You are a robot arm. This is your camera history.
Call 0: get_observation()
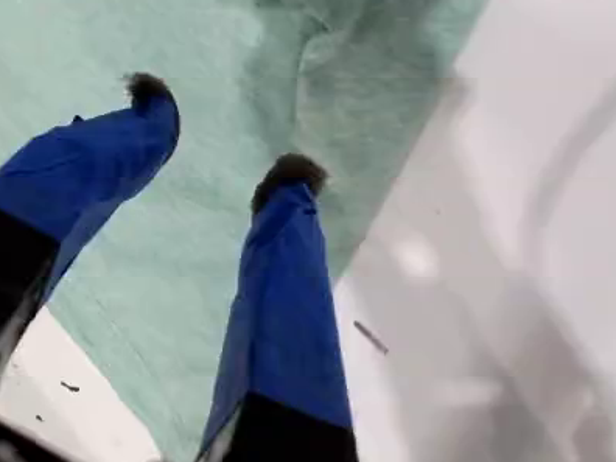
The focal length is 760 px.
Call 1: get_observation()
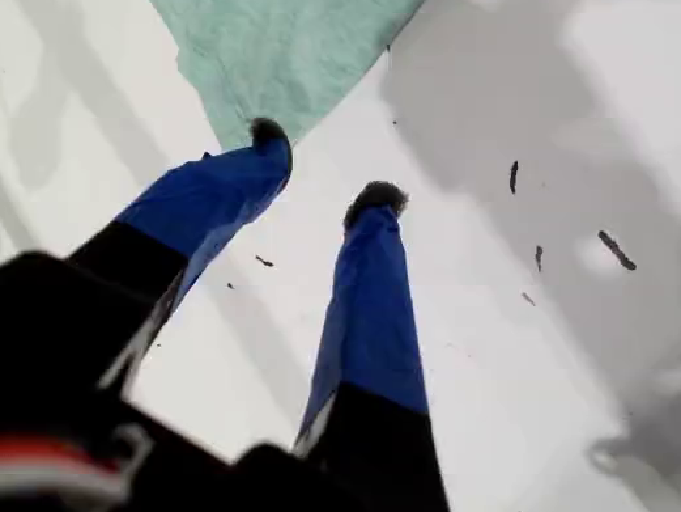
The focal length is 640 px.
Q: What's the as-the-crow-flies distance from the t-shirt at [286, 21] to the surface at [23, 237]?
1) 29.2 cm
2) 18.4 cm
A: 1) 29.2 cm
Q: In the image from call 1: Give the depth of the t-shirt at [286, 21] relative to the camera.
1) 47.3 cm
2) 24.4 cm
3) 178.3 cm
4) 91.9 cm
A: 2) 24.4 cm
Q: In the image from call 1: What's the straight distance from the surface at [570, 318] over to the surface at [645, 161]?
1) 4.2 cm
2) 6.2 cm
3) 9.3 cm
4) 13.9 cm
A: 2) 6.2 cm
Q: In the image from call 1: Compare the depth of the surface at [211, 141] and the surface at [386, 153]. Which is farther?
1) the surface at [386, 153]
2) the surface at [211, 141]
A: 2) the surface at [211, 141]
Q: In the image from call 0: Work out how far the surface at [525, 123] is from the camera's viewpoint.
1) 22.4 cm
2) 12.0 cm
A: 1) 22.4 cm
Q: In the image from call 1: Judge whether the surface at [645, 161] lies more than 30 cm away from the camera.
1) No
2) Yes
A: 1) No
